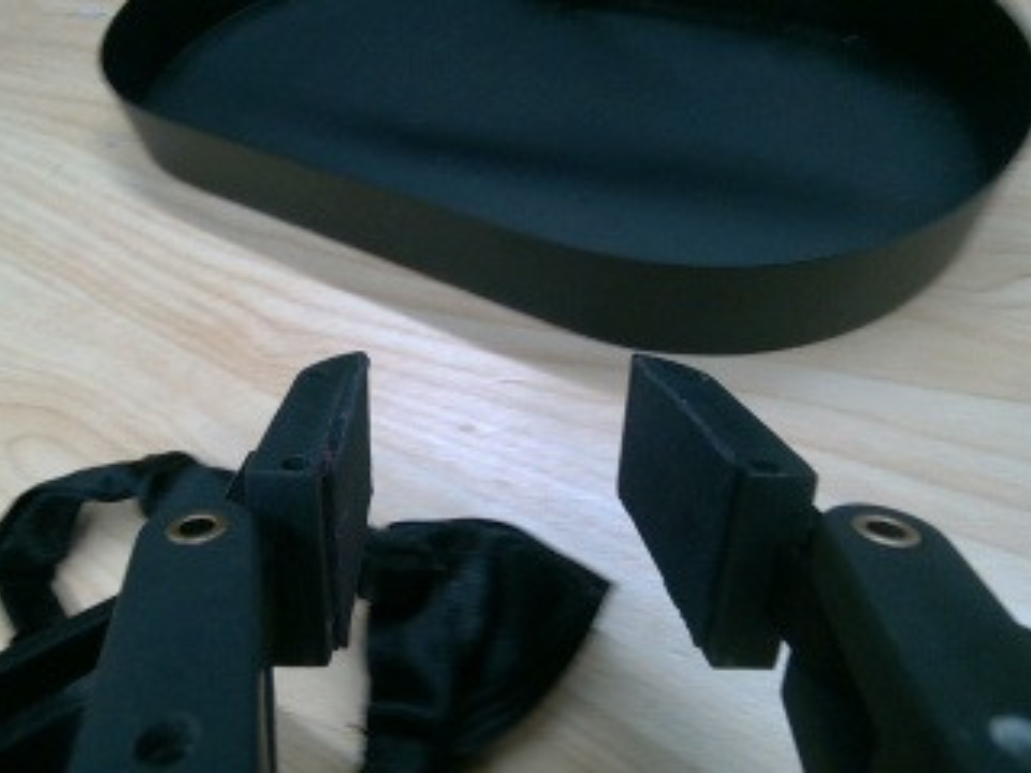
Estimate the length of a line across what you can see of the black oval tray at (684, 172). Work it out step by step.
Real size ≈ 23.8 cm
Edge pixels: (175, 175), (997, 175)
Size in the image = 997 - 175 = 822 px
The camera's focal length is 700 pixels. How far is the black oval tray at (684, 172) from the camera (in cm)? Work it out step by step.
Depth = focal length × real size / size in the image = 700 × 23.8 / 822 = 20.3 cm
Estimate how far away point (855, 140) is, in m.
0.198
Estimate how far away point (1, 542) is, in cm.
16.0
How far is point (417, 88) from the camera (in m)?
0.250
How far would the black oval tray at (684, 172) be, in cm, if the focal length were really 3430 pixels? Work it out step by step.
Depth = focal length × real size / size in the image = 3430 × 23.8 / 822 = 99.3 cm
